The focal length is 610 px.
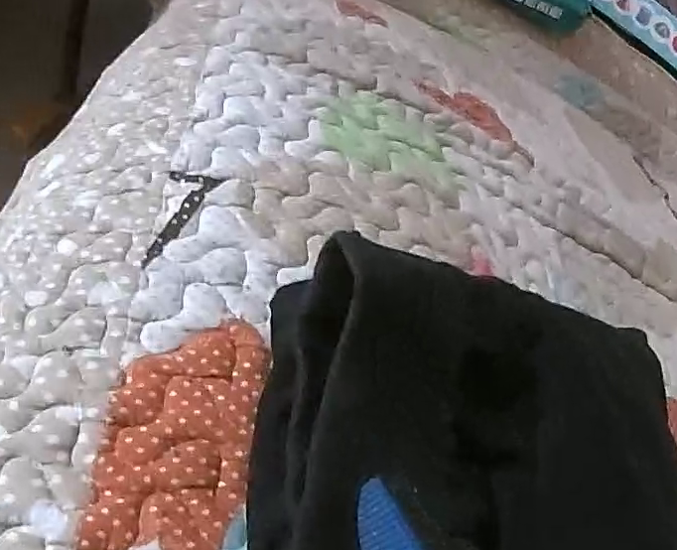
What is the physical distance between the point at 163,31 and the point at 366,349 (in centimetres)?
30.8

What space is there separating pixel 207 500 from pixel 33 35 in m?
0.915

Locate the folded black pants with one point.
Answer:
(468, 523)

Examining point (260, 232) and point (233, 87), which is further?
point (233, 87)

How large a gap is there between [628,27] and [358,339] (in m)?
0.690

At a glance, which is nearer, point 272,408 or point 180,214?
point 272,408

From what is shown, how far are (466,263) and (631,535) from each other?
0.171 meters

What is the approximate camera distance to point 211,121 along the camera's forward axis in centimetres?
29.7

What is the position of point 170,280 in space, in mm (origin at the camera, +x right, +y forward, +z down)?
(-63, 223, 2)

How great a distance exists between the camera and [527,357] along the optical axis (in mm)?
183

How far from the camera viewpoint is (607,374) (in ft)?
0.630

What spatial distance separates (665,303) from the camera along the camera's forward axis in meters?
0.427

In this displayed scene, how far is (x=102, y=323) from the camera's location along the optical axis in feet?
0.671

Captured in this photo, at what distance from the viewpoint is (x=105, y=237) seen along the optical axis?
23.4cm

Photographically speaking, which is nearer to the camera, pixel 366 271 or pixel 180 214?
pixel 366 271

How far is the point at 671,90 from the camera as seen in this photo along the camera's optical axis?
64.9 cm

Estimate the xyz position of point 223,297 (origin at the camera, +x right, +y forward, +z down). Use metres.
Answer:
(-0.043, 0.226, 0.008)

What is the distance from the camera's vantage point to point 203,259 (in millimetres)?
236
